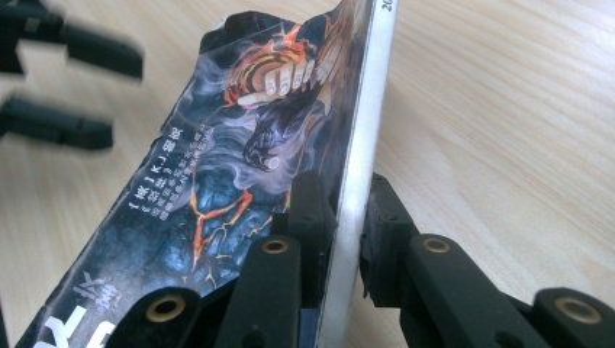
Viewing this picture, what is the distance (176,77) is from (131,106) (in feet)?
0.134

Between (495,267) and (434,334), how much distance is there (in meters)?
0.103

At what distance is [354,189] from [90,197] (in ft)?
0.667

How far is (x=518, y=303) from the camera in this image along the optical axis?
0.060 meters

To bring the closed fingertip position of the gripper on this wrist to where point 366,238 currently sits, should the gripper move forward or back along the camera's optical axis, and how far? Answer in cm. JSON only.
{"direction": "back", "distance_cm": 2.8}

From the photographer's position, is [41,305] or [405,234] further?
[41,305]

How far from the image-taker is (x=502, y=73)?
0.179 m

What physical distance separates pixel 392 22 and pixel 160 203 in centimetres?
15.9

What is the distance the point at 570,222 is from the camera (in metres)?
0.140

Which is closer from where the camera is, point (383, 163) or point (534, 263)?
point (534, 263)

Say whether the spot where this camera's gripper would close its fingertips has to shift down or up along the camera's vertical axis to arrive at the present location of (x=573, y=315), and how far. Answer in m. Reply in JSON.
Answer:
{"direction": "down", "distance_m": 0.017}

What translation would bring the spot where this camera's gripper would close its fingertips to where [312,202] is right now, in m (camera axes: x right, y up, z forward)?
(-0.007, -0.001, -0.029)

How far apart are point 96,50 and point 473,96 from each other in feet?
0.703

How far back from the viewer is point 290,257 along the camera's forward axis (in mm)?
66

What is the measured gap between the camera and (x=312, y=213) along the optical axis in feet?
0.256

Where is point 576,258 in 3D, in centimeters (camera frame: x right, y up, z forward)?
(11.5, -3.6, 13.4)

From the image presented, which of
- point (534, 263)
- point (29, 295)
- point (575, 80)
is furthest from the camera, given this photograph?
point (29, 295)

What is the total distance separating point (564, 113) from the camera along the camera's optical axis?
161mm

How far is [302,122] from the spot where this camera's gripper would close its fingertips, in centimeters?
8.7

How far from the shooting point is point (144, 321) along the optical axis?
52 millimetres

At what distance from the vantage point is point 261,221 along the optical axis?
6.86 inches

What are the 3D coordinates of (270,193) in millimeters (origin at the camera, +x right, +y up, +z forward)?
(-21, -11, 179)

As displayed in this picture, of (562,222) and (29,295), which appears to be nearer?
(562,222)

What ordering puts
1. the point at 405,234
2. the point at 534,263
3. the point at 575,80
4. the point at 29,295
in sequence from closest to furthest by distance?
the point at 405,234 < the point at 534,263 < the point at 575,80 < the point at 29,295

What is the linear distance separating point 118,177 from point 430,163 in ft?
0.655

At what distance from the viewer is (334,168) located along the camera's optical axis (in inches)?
3.96

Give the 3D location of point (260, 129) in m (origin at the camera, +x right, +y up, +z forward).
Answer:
(-0.029, 0.028, 0.197)
